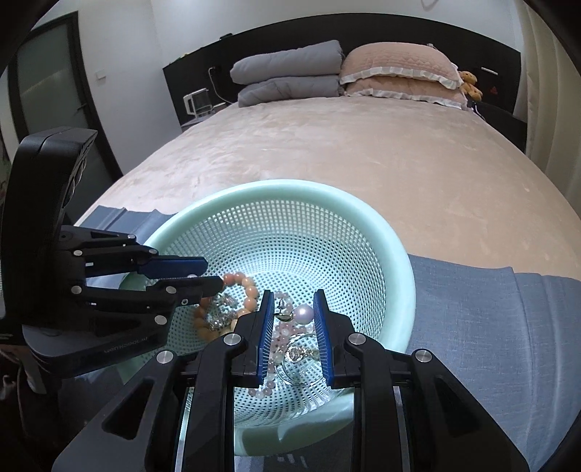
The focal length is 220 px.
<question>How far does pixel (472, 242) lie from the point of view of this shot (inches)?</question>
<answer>roughly 7.5in</answer>
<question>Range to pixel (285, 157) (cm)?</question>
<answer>roughly 40.4cm</answer>
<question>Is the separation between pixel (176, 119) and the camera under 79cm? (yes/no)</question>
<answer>no</answer>
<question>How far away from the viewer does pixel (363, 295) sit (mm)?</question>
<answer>roughly 152mm</answer>
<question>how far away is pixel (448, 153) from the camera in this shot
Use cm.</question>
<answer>roughly 34.9cm</answer>
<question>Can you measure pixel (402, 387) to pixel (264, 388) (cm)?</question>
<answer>roughly 10.7cm</answer>
